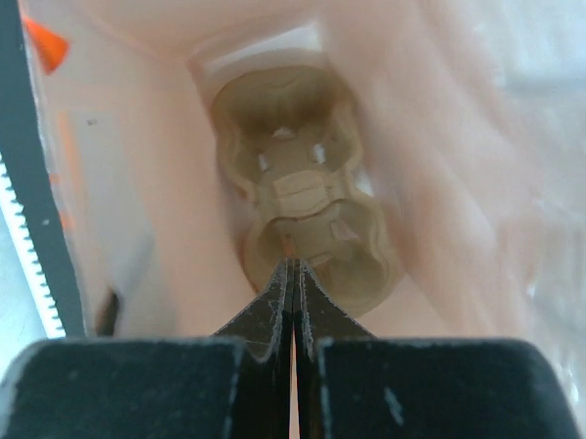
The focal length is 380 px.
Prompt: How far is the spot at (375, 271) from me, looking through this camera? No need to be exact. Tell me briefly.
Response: The range from the camera to the spot at (375, 271) is 0.28 m.

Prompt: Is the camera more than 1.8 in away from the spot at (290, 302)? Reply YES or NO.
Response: YES

